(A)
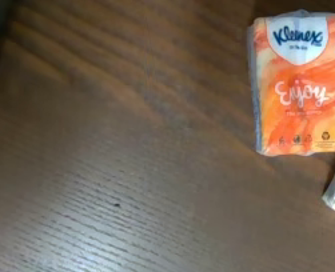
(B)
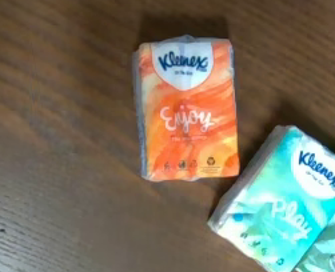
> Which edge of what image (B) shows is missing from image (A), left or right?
Right
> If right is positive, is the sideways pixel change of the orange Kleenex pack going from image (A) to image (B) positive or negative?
Negative
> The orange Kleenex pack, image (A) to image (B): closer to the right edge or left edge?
Left edge
